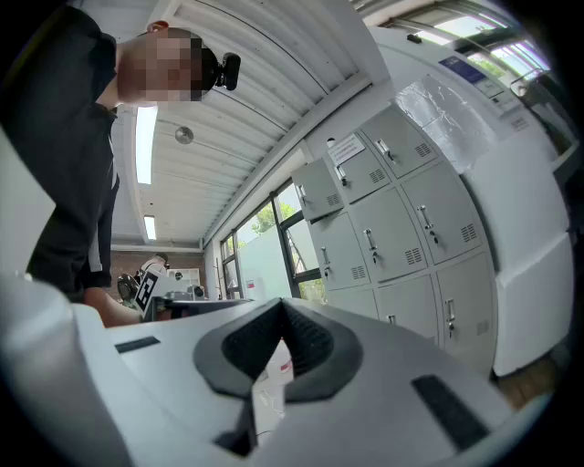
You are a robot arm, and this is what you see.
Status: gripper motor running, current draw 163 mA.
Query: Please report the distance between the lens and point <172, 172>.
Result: approximately 167 cm
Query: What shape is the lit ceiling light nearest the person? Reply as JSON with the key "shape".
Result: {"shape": "long rectangle"}
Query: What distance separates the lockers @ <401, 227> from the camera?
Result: approximately 56 cm
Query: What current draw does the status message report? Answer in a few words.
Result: 163 mA
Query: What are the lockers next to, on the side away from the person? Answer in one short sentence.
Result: The lockers are next to a white wall.
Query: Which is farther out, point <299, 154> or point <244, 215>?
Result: point <244, 215>
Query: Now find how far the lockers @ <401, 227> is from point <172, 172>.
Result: approximately 273 cm
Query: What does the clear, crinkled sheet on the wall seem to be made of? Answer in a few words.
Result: Clear plastic
